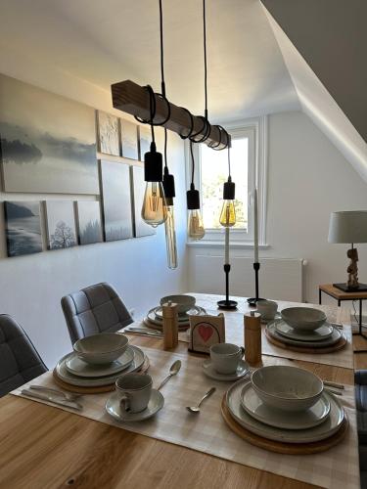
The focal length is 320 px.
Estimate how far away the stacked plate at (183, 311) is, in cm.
151.6
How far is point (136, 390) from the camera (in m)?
0.79
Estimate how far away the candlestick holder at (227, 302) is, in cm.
170.0
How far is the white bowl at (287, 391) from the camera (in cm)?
84.4
